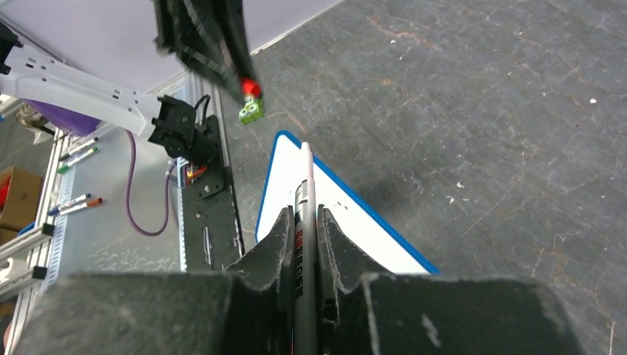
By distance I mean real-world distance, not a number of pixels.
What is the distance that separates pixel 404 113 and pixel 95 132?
33.27 inches

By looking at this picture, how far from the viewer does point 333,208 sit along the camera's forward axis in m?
0.346

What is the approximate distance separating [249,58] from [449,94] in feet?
1.138

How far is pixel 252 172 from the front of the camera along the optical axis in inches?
23.81

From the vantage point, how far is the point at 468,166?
17.76 inches

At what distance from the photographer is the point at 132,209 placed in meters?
0.693

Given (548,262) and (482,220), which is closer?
(548,262)

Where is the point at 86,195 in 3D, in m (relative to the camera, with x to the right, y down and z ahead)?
(-0.546, 0.041, 0.766)

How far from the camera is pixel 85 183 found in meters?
0.805

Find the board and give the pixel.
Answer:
(347, 222)

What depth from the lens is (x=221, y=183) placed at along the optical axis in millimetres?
613

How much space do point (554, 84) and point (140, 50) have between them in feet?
2.759

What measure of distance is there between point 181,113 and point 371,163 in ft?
1.116

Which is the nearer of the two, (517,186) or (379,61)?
(517,186)

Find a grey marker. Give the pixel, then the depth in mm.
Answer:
[305,194], 151 mm

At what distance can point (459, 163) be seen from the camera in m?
0.457

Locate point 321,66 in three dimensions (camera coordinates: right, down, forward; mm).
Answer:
(19, -226, 647)

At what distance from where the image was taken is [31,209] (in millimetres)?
2333

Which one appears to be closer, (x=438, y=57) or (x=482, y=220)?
(x=482, y=220)
